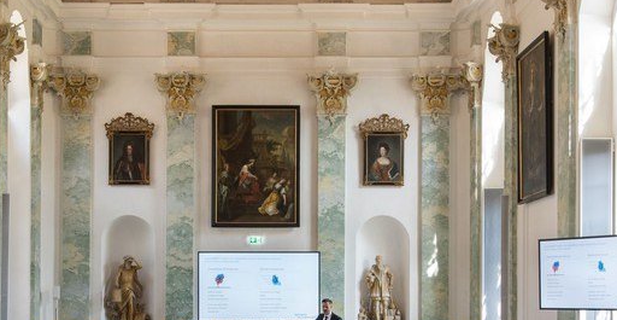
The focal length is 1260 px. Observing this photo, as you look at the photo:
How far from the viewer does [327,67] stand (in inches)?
1033

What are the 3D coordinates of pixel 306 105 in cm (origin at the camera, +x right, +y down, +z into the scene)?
(-5, -114, 2654)

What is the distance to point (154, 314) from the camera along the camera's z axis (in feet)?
85.5

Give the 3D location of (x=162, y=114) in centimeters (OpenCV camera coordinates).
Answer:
(-307, -96, 2627)

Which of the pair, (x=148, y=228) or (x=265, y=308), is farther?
(x=148, y=228)

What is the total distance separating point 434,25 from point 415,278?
5270 mm

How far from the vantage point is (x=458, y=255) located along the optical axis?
84.9 feet

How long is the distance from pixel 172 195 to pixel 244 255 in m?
3.98

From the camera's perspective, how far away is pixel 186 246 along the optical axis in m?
25.8

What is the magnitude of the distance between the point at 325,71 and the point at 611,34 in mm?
9696

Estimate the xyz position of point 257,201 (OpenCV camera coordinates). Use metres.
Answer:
(-1.07, 0.86, 26.22)

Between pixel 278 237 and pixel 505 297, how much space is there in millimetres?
5669

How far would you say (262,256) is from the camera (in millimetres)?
22518

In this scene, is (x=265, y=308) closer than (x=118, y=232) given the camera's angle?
Yes

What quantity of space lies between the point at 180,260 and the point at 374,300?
4087 mm

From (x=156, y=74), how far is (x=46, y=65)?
279 centimetres

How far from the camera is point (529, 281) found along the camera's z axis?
20296 millimetres

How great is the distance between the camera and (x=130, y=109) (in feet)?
86.1

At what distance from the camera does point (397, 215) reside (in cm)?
2646

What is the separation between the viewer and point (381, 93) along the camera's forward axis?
87.1 ft
